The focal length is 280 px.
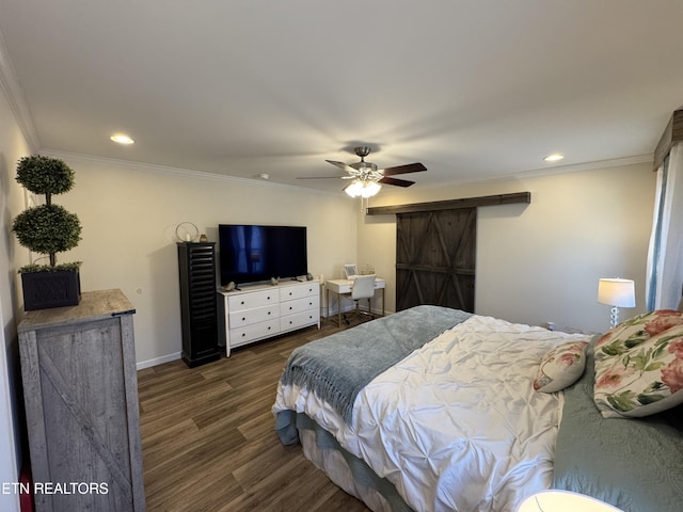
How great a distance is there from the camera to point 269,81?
1.54 metres

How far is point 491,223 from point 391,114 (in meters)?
2.84

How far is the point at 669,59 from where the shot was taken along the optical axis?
134 cm

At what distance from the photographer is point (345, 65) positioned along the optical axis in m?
1.41

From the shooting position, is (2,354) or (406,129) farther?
(406,129)

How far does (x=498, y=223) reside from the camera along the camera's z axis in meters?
3.98

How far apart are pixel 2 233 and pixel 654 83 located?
3561 mm

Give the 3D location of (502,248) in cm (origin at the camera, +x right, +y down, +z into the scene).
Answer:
(231, -12, 397)

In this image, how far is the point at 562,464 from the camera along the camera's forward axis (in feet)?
3.31

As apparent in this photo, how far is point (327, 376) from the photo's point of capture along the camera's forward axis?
1.82m

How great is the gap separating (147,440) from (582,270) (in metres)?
4.80

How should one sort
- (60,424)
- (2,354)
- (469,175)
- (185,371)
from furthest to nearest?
(469,175) → (185,371) → (60,424) → (2,354)

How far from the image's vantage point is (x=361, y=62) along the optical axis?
1.38 meters

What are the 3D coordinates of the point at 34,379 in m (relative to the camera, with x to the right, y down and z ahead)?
(-1.37, 0.55, 1.23)

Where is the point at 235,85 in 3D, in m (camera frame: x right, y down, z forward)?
(-0.61, -0.97, 1.58)

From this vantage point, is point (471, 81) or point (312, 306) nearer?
point (471, 81)

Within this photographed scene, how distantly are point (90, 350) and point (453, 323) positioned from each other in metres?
2.72

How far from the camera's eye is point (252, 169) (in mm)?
3439

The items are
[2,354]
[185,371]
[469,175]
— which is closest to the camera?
[2,354]

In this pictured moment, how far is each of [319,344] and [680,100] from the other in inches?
115

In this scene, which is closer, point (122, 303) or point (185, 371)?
point (122, 303)

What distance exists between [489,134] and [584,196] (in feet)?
6.39

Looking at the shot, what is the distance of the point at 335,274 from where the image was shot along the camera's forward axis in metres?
5.49
